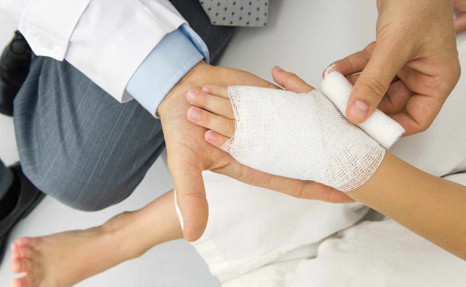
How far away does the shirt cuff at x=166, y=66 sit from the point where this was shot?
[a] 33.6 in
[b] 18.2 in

b

